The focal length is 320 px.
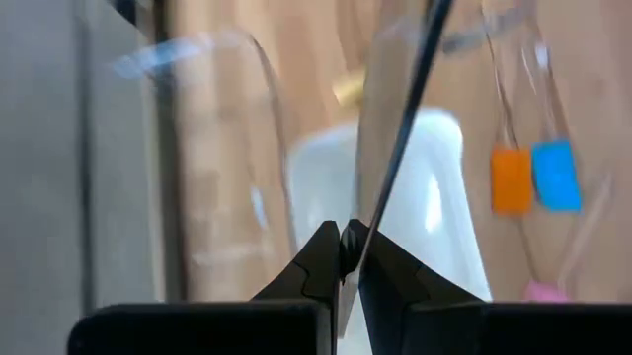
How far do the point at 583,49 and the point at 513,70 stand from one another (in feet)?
0.194

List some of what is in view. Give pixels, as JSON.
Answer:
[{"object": "thin dark stick", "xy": [403, 136]}]

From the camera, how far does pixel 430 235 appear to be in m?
0.302

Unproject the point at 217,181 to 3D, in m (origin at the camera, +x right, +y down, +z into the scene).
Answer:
(-0.115, 0.002, 0.364)

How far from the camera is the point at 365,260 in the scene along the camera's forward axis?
0.086 metres

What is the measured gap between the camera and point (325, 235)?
9.4 cm

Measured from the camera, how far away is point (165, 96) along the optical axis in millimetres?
386

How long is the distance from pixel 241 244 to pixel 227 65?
0.210m

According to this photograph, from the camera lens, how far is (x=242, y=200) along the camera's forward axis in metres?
0.354

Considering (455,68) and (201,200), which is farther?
(201,200)

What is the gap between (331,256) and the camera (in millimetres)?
78

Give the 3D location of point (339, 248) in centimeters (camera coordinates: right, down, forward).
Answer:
(0.5, 1.8, 8.5)

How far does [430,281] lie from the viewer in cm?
6.6

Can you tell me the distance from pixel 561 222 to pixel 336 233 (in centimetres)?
27.7

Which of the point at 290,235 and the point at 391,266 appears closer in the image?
the point at 391,266

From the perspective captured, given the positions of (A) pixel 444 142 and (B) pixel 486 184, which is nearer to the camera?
(A) pixel 444 142

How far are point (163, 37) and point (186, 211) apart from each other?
0.225 meters

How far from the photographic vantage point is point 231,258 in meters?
0.348
